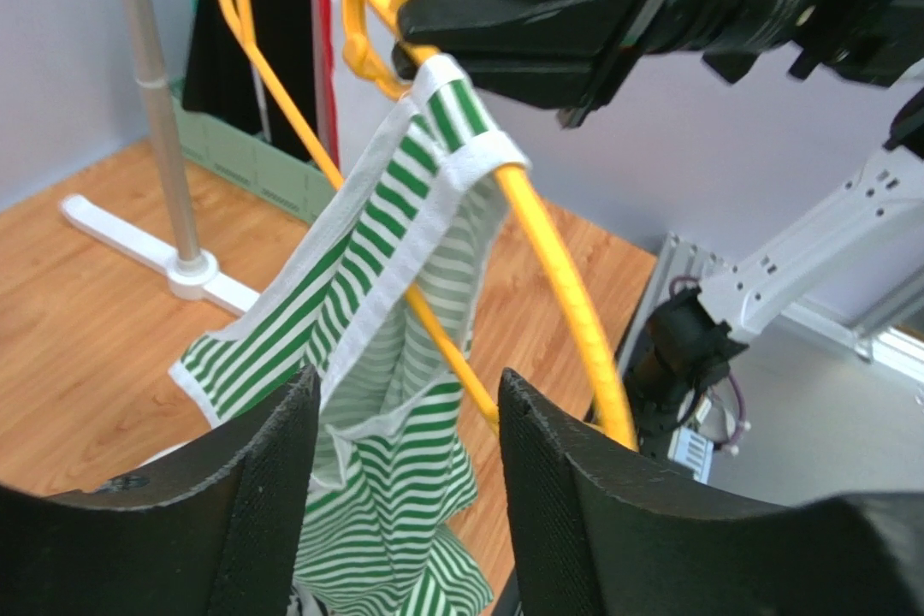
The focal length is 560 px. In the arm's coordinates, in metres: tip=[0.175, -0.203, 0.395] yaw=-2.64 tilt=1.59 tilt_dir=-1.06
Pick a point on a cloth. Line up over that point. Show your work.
Cloth: at (405, 229)
Going straight down, the gripper lands: below the picture
Error right in the picture ≈ -0.002 m
Error up in the picture ≈ 0.066 m
Picture right, in the arm's axes = (cos(yaw), sin(yaw)) = (cos(-2.64), sin(-2.64)) = (-0.877, -0.481)
Picture up, in the arm's axes = (-sin(yaw), cos(yaw)) = (0.481, -0.877)
Move = error right × picture right + error up × picture up = -0.002 × (-0.877, -0.481) + 0.066 × (0.481, -0.877) = (0.034, -0.057) m
New position = tip + move = (0.175, -0.203) + (0.034, -0.057) = (0.209, -0.260) m
Distance to move = √(0.034² + (-0.057)²) = 0.066 m
Lined up before the move (within 0.02 m)? 0.066 ≥ 0.02, so no
